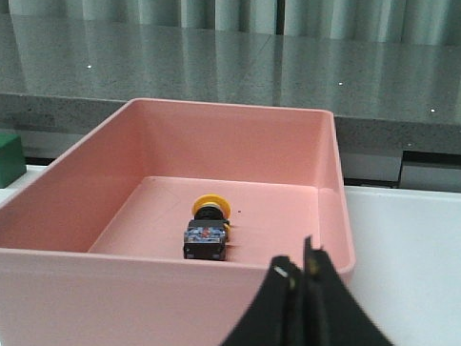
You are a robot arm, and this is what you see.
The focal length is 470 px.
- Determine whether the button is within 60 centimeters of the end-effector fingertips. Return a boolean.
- true
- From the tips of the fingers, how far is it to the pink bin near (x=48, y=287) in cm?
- 23.2 centimeters
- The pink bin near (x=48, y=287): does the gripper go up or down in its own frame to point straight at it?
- down
